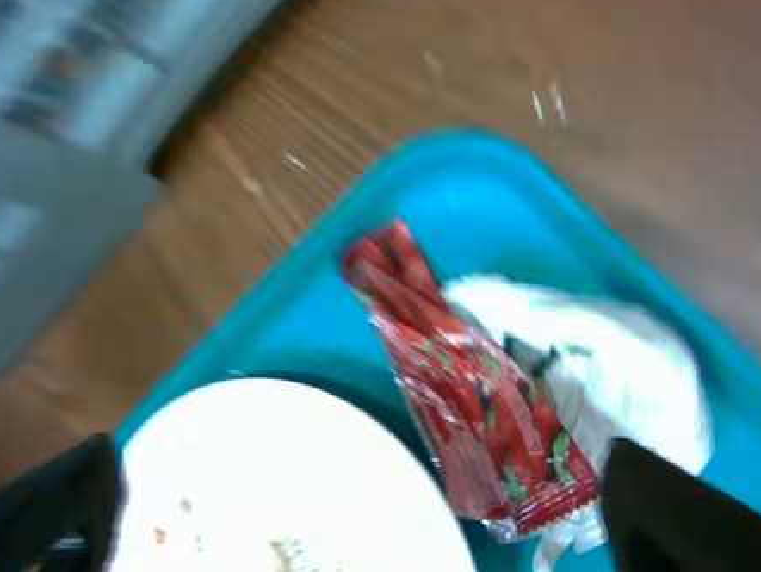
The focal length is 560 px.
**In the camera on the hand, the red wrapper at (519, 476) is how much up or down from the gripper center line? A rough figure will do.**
8 centimeters down.

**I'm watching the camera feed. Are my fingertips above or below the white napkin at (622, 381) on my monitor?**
Below.

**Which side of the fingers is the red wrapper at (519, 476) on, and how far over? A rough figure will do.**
5 centimeters to the right.

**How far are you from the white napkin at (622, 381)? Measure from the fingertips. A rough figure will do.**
13 centimeters.

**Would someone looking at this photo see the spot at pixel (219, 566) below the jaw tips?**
Yes.

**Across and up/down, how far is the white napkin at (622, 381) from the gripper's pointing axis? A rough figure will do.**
9 centimeters to the right, then 4 centimeters down.

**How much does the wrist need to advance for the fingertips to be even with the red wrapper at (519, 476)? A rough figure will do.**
7 centimeters.

